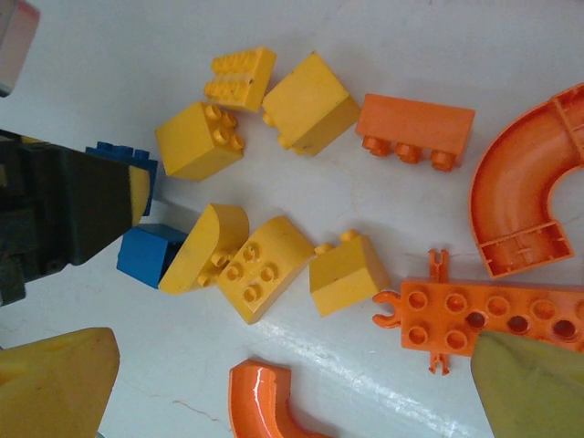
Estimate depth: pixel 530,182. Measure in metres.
0.153 m.
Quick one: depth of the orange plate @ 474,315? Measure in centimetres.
16.0 cm.
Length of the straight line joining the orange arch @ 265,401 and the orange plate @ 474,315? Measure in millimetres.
124 mm.
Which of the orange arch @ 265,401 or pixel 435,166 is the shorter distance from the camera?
Pixel 435,166.
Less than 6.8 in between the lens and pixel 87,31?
Nope.
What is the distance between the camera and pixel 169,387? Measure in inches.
10.0 in.
